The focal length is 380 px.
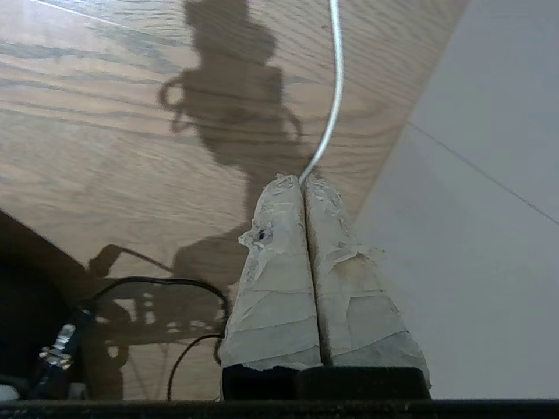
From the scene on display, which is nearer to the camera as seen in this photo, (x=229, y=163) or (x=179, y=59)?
(x=179, y=59)

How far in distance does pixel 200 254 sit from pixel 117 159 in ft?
0.700

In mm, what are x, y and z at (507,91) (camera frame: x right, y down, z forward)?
(270, -140, 450)

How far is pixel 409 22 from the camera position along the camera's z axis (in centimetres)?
50.5

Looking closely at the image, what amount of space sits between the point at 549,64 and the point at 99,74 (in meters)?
0.500

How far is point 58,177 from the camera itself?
48.3 cm

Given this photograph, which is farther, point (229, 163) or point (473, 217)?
point (229, 163)

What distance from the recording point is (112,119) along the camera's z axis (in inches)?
18.23

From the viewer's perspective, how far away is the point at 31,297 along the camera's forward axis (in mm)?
460

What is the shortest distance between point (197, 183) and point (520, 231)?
1.359 feet

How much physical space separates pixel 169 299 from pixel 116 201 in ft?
0.730

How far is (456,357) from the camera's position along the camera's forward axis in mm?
484

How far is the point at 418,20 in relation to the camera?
50.6 centimetres

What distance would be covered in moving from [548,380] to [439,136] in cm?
31.9

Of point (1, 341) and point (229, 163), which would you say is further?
point (229, 163)

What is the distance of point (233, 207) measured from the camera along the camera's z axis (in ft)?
1.954

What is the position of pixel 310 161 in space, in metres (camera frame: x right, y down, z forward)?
(0.047, -0.074, 0.587)

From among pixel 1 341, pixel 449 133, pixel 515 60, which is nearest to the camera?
pixel 1 341

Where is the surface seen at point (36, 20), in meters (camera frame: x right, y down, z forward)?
(-0.253, -0.197, 0.384)

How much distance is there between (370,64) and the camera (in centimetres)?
52.3

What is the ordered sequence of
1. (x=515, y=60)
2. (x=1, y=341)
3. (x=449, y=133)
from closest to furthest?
(x=1, y=341) < (x=515, y=60) < (x=449, y=133)

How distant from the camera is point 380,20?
0.491 metres

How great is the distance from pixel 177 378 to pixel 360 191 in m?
0.550
